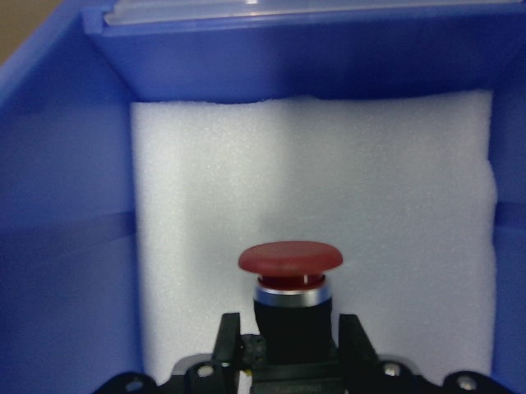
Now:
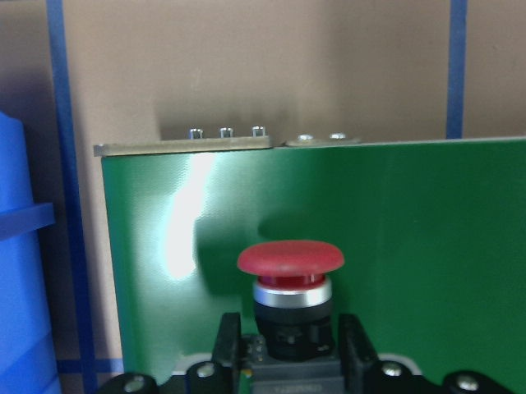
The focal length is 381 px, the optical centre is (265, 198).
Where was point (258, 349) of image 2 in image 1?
moved
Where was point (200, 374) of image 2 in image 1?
on the gripper
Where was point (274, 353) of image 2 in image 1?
moved
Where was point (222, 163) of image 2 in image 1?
out of view
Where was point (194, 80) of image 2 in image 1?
out of view
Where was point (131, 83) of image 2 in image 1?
out of view
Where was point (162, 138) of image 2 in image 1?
out of view
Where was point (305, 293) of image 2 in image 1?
moved
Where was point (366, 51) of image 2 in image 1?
out of view
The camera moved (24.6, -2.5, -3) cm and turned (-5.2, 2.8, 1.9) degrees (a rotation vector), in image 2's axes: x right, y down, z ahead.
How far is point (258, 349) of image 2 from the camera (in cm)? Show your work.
Match in image 1: it moved, so can't triangulate
Depth ≈ 14.1 cm
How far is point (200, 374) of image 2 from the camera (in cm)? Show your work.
Match in image 1: it moves with the camera, so can't triangulate
Depth ≈ 10.9 cm
